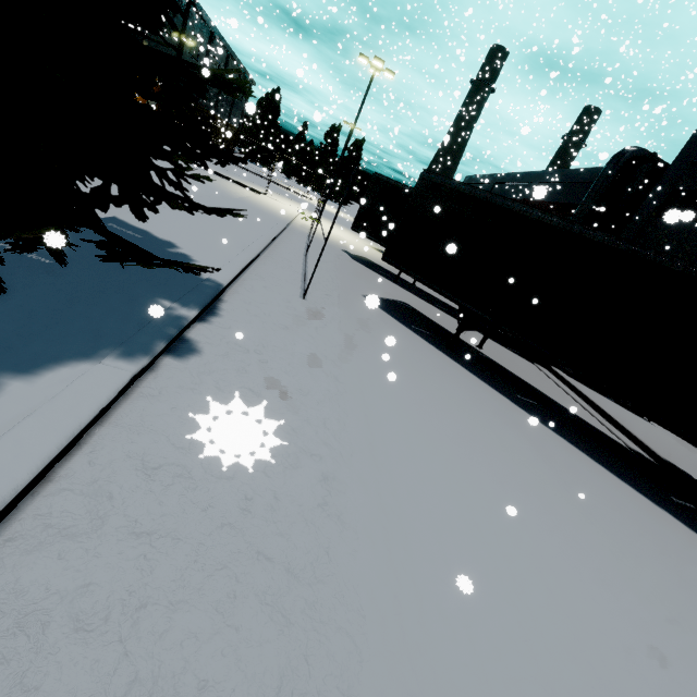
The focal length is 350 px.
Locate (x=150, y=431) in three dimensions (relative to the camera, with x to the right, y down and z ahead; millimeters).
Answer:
(-1816, 765, 3201)

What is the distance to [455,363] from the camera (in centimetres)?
948

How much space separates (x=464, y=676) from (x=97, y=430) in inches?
138

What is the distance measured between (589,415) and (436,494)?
8.85 m

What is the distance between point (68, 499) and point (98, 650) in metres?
1.01

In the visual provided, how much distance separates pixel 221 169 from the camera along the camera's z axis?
91.7 feet

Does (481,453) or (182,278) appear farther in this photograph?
(182,278)

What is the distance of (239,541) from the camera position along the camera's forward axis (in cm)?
266

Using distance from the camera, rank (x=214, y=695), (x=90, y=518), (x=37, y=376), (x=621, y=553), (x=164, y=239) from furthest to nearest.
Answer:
(x=164, y=239), (x=621, y=553), (x=37, y=376), (x=90, y=518), (x=214, y=695)

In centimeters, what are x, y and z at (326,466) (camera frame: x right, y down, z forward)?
(-24, 128, 377)

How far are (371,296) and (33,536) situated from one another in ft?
9.27

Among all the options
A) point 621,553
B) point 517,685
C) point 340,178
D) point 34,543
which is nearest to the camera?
point 34,543

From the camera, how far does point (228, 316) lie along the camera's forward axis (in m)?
5.93

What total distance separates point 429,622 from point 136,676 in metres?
2.12

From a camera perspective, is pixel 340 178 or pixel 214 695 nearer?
pixel 214 695

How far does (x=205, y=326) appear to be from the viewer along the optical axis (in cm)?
531

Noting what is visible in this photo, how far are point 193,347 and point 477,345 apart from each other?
9.45 m

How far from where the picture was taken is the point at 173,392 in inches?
148

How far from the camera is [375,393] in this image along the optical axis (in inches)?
234

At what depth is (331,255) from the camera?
51.4 feet

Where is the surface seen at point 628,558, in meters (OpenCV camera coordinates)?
(3.90, 2.92, 4.85)

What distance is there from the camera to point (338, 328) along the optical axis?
7.88m

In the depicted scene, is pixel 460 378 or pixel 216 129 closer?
pixel 460 378
